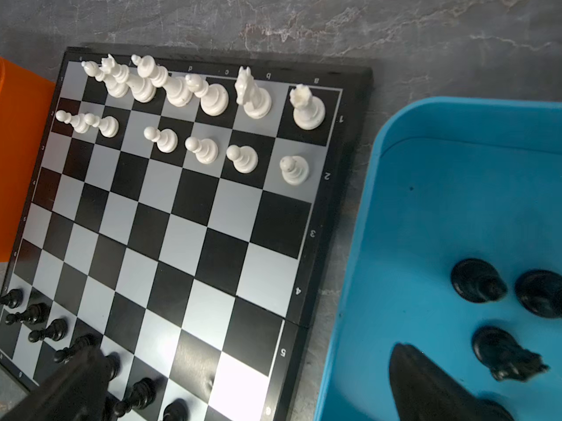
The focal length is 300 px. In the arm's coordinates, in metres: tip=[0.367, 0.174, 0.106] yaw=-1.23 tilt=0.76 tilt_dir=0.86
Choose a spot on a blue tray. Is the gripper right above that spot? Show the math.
Blue tray: at (522, 185)
Going straight down, the gripper lands at: (303, 311)
Offset right in the image ≈ 0.106 m
Offset up in the image ≈ 0.060 m
Image right, in the arm's axes = (cos(yaw), sin(yaw)) = (cos(-1.23), sin(-1.23)) = (0.334, -0.942)
Image up, in the arm's axes = (-sin(yaw), cos(yaw)) = (0.942, 0.334)
Move = offset right · image right + offset up · image up = 0.106 · (0.334, -0.942) + 0.060 · (0.942, 0.334) = (0.092, -0.080) m
Goal = tip + move = (0.367, 0.174) + (0.092, -0.080) = (0.459, 0.094) m
Length of the move = √(0.092² + (-0.080)²) = 0.122 m
Lined up (within 0.02 m)? 0.122 ≥ 0.02, so no
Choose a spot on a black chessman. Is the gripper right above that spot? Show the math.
Black chessman: at (513, 363)
Going straight down, the gripper lands at: (303, 311)
Offset right in the image ≈ 0.087 m
Offset up in the image ≈ -0.010 m
Image right, in the arm's axes = (cos(yaw), sin(yaw)) = (cos(-1.23), sin(-1.23)) = (0.334, -0.942)
Image up, in the arm's axes = (-sin(yaw), cos(yaw)) = (0.942, 0.334)
Move = offset right · image right + offset up · image up = 0.087 · (0.334, -0.942) + (-0.010) · (0.942, 0.334) = (0.020, -0.085) m
Goal = tip + move = (0.367, 0.174) + (0.020, -0.085) = (0.387, 0.089) m
Length of the move = √(0.020² + (-0.085)²) = 0.087 m
Lined up (within 0.02 m)? 0.087 ≥ 0.02, so no
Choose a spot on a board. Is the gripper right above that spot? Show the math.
Board: at (169, 251)
Going straight down, the gripper lands at: (303, 311)
Offset right in the image ≈ -0.092 m
Offset up in the image ≈ 0.031 m
Image right, in the arm's axes = (cos(yaw), sin(yaw)) = (cos(-1.23), sin(-1.23)) = (0.334, -0.942)
Image up, in the arm's axes = (-sin(yaw), cos(yaw)) = (0.942, 0.334)
Move = offset right · image right + offset up · image up = -0.092 · (0.334, -0.942) + 0.031 · (0.942, 0.334) = (-0.002, 0.097) m
Goal = tip + move = (0.367, 0.174) + (-0.002, 0.097) = (0.365, 0.271) m
Length of the move = √((-0.002)² + 0.097²) = 0.097 m
Lined up (within 0.02 m)? 0.097 ≥ 0.02, so no
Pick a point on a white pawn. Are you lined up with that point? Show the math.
White pawn: at (204, 148)
Going straight down, the gripper lands at: (303, 311)
Offset right in the image ≈ -0.058 m
Offset up in the image ≈ 0.092 m
Image right, in the arm's axes = (cos(yaw), sin(yaw)) = (cos(-1.23), sin(-1.23)) = (0.334, -0.942)
Image up, in the arm's axes = (-sin(yaw), cos(yaw)) = (0.942, 0.334)
Move = offset right · image right + offset up · image up = -0.058 · (0.334, -0.942) + 0.092 · (0.942, 0.334) = (0.067, 0.085) m
Goal = tip + move = (0.367, 0.174) + (0.067, 0.085) = (0.434, 0.259) m
Length of the move = √(0.067² + 0.085²) = 0.108 m
Lined up (within 0.02 m)? 0.108 ≥ 0.02, so no
